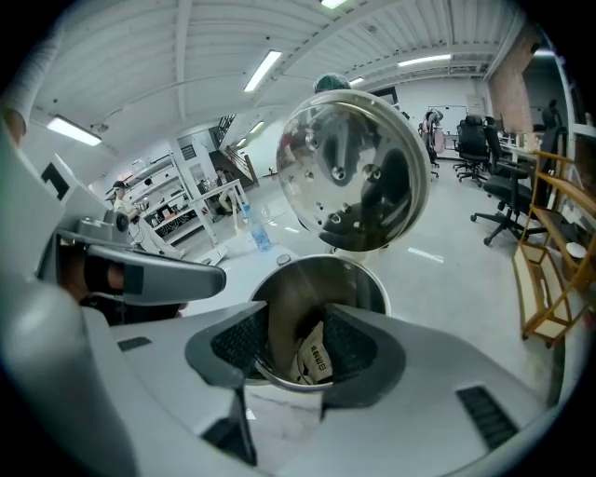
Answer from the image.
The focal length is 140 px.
pixel (171, 184) depth value - 2.58 m
direct distance pixel (166, 233)–pixel (181, 152) - 2.06 m
distant one of pixel (181, 152), pixel (391, 264) - pixel (181, 152)
d_depth(pixel (199, 152), pixel (220, 238)) - 2.01 m
